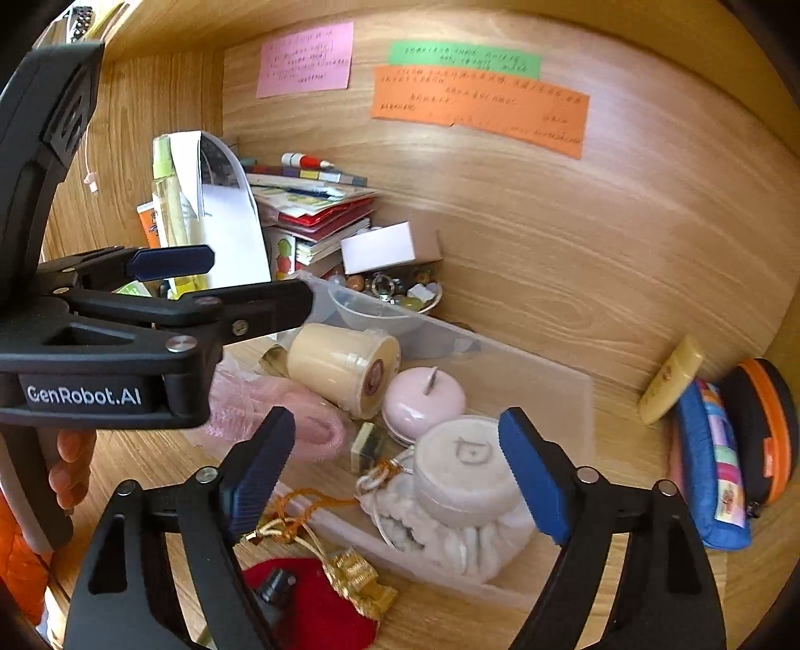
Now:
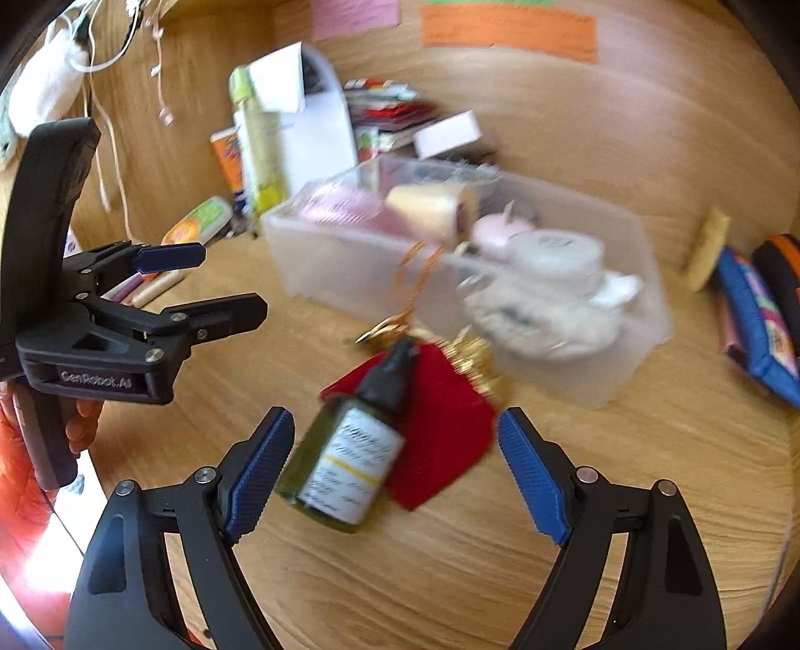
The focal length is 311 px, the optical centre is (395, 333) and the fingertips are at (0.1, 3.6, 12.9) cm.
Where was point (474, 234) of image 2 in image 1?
[388, 397]
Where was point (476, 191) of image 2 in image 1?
[396, 342]
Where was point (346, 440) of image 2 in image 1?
out of view
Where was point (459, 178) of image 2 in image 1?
[382, 315]
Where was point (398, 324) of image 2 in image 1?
[285, 531]
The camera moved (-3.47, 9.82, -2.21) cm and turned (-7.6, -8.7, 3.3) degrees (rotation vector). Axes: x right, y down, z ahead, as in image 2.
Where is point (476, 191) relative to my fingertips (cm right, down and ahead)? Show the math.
In image 1: (396, 342)
Lens distortion: too large to triangulate
Estimated depth ≈ 26.4 cm
Right of the camera ≈ 7.6 cm
Down from the camera ≈ -13.4 cm
From the fingertips = (right, down, depth) - fingertips = (7.6, -13.4, 26.4) - (0.1, 3.6, 12.9) = (7.5, -17.0, 13.5) cm
Is that point where the fingertips would close? no
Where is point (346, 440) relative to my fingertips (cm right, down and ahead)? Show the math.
In image 1: out of view, so can't triangulate
Estimated depth ≈ 11.2 cm
Right of the camera ≈ -1.9 cm
Down from the camera ≈ 4.1 cm
From the fingertips = (right, down, depth) - fingertips = (-1.9, 4.1, 11.2) - (0.1, 3.6, 12.9) = (-2.0, 0.5, -1.7) cm
Is that point where the fingertips would close? yes
